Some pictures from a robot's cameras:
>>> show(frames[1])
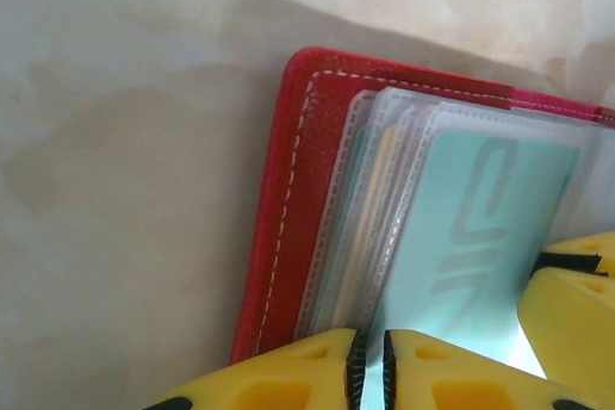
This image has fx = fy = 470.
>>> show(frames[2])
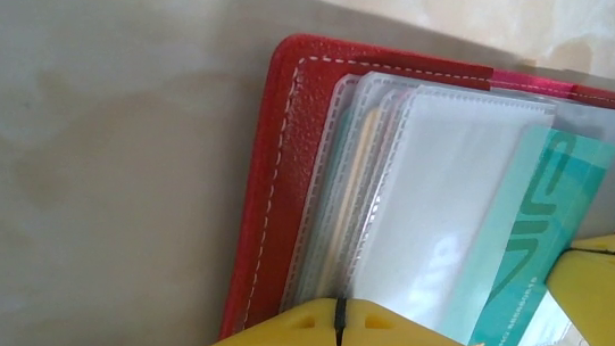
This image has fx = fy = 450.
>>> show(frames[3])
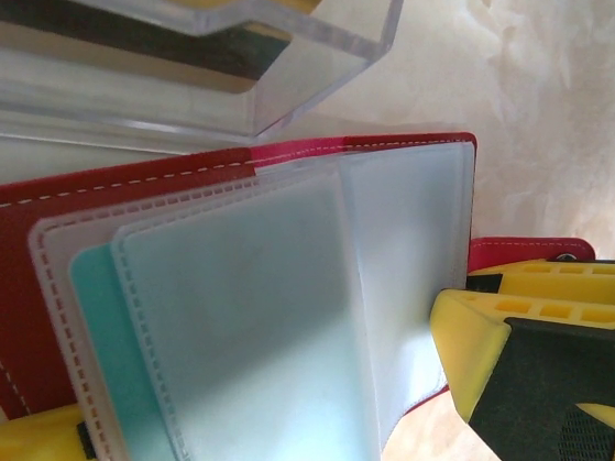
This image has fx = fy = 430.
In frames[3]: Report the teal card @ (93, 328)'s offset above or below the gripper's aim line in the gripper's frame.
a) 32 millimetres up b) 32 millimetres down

a) 32 millimetres up

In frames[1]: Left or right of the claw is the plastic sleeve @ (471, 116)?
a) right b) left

a) right

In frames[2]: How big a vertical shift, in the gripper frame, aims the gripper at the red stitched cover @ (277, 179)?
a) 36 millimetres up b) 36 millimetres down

a) 36 millimetres up

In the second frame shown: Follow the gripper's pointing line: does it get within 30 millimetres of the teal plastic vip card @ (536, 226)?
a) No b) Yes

a) No

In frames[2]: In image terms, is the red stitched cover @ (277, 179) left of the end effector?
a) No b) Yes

b) Yes

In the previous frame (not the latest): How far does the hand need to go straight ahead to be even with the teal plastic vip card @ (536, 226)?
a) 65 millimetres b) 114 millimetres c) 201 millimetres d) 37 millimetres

d) 37 millimetres

